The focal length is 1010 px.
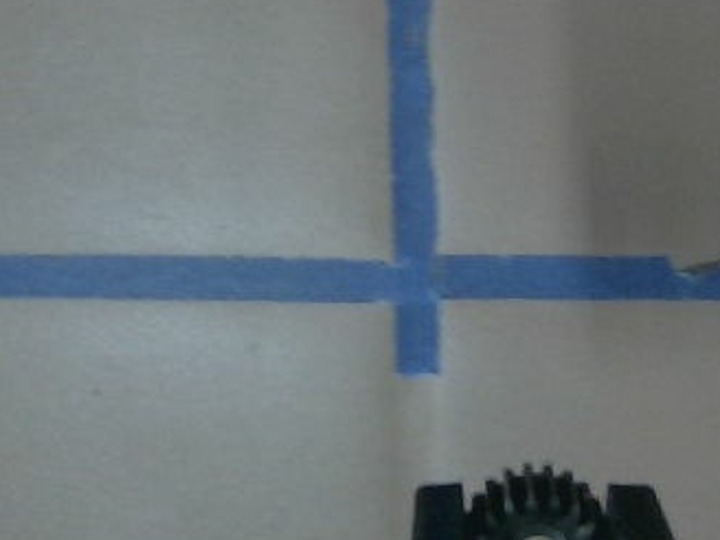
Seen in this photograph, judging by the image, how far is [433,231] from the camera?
7.85 inches

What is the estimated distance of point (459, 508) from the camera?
0.152 metres

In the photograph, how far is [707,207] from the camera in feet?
0.623

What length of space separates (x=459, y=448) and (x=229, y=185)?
71 millimetres

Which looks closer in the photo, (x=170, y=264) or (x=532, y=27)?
(x=532, y=27)

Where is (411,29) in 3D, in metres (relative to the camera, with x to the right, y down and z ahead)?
(0.010, -0.046, 0.190)

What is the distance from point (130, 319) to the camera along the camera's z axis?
0.701ft

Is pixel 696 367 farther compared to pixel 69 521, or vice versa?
pixel 69 521

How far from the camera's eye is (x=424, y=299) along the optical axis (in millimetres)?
203

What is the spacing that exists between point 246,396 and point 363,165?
0.054m

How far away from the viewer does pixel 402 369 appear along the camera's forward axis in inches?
8.17

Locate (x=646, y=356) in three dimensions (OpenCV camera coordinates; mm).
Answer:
(57, 17, 199)

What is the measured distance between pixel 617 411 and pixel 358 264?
0.060 meters

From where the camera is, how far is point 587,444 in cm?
20.5

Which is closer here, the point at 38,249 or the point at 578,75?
the point at 578,75

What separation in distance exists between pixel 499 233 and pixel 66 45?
92 millimetres

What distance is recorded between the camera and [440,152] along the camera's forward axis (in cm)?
19.5

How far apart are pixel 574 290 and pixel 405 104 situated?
0.162 feet

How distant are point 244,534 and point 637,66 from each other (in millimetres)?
126

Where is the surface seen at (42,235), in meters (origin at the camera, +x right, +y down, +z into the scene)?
(-0.063, -0.007, 0.212)

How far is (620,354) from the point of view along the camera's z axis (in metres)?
0.200
